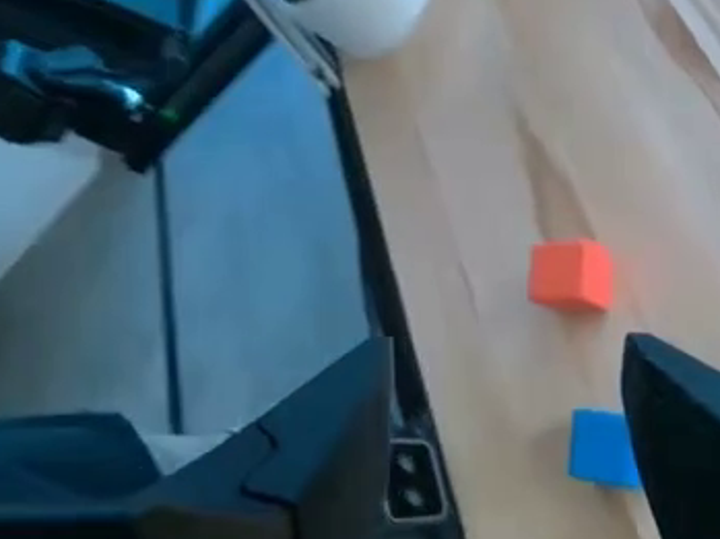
<question>Does moving the red-orange bar block at (570,286) to the image centre require increasing its x-coordinate?</question>
<answer>No.</answer>
<question>If the photo is trimmed a little at a time from the bottom, which of the blue cube at (601,463) or the red-orange bar block at (570,286) gets cut off first?</question>
<answer>The blue cube.</answer>
